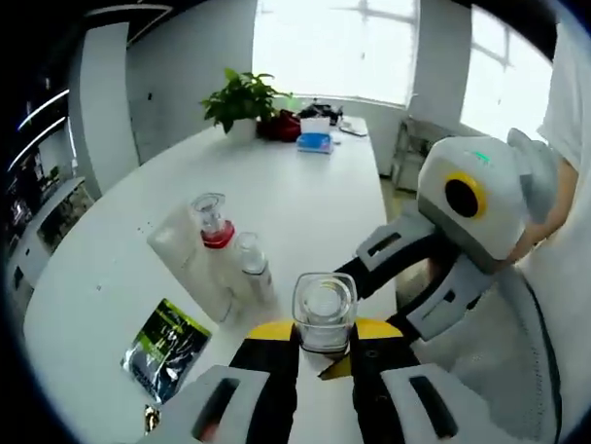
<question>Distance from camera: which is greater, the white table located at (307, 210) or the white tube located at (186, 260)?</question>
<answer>the white table</answer>
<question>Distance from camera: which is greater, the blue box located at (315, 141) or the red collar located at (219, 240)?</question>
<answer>the blue box</answer>
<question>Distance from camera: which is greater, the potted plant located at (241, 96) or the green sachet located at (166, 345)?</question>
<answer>the potted plant</answer>
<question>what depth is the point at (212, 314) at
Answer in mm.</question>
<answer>218 millimeters</answer>
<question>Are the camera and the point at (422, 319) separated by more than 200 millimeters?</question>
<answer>no</answer>
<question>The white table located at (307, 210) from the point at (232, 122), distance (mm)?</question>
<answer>577 millimeters</answer>
